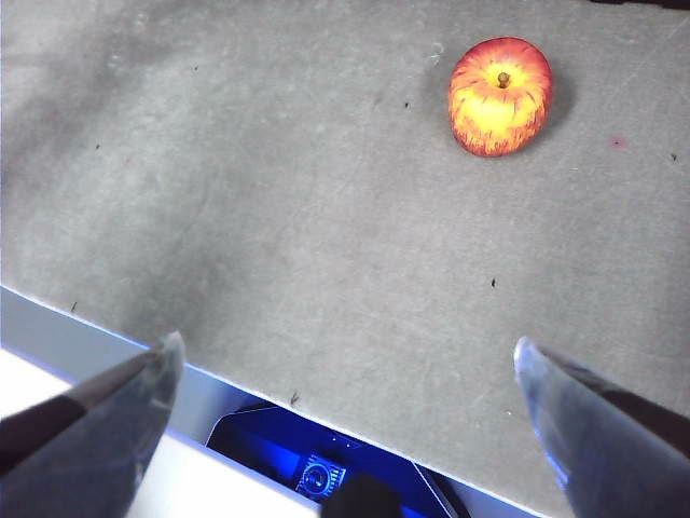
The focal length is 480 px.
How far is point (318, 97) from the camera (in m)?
0.42
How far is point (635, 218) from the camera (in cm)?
32.6
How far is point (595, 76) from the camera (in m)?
0.36
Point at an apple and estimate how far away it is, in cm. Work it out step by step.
Pixel: (500, 94)
Edges: (500, 37), (500, 155)
Size in the image = 155 - 37 = 118 px
Actual size ≈ 7.7 cm
Distance = focal length × actual size / size in the image = 480 × 7.7 / 118 = 31.3 cm
